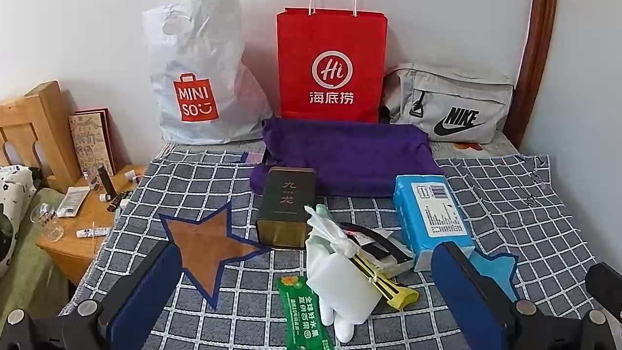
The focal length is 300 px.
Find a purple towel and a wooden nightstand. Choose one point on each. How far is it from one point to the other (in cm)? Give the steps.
Purple towel: at (354, 159), depth ≈ 61.4 cm
Wooden nightstand: at (73, 253), depth ≈ 56.4 cm
Difference in the image plane ≈ 73.9 cm
Depth difference = 61.4 - 56.4 = 5.0 cm
Distance = √(difference in the image plane² + depth difference²) = √(73.9² + 5.0²) = 74.1 cm
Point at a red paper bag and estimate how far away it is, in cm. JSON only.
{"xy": [329, 51], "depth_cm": 59.1}
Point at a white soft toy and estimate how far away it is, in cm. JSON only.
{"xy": [348, 295], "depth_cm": 31.5}
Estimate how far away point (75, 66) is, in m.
0.682
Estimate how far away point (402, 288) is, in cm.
31.3
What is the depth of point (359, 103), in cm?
65.9
